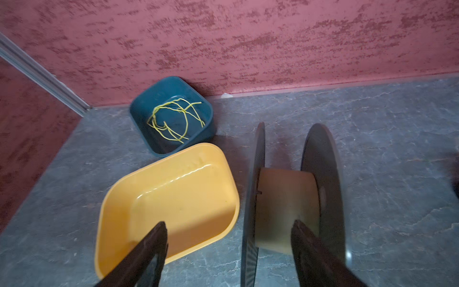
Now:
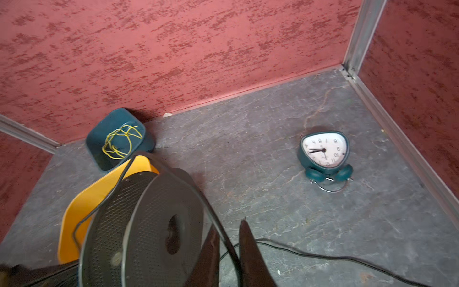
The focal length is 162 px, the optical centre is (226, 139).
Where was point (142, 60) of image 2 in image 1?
[230, 13]
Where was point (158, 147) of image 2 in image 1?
[219, 134]
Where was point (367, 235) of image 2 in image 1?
out of view
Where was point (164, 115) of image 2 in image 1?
[222, 96]
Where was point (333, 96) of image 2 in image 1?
out of view
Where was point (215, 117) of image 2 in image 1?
[302, 110]
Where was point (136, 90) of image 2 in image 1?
[203, 56]
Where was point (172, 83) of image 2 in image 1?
[252, 54]
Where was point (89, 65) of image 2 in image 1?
[157, 9]
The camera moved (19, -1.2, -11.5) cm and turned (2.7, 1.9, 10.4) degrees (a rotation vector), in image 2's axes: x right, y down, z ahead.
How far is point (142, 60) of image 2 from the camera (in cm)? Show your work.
Match in image 1: (230, 13)
Lens distortion: small, but non-square pixels can throw off triangulation
Depth: about 45.0 cm
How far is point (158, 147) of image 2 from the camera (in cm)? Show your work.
Match in image 1: (219, 134)
Lens distortion: small
With the camera's turn undone = (219, 134) rotated by (-2.7, -1.9, -10.4) degrees = (214, 143)
Parallax in x = 214 - 158 = 56 px
Pixels from centre = 214 - 226 = -12 px
Depth = (focal length * move right - pixels from centre * move ahead) / parallax = (162 * 19 - (-12) * (-11.5)) / 56 = (3078 - 138) / 56 = 2940 / 56 = 52.5 cm
